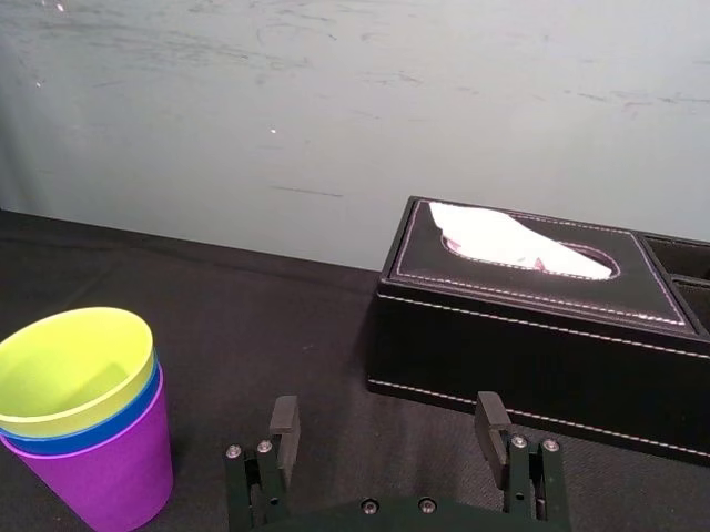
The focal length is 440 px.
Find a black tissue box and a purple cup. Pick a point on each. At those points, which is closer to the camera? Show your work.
Black tissue box: at (602, 360), depth ~ 24.4 cm
Purple cup: at (117, 482), depth ~ 18.9 cm
Comparison: 18.9 < 24.4
Closer: purple cup
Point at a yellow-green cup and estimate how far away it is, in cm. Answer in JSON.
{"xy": [74, 366], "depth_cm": 21.0}
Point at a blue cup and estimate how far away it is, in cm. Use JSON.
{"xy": [80, 440], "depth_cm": 16.5}
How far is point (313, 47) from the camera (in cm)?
57.0
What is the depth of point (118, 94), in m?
0.671
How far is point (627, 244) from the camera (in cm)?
30.5
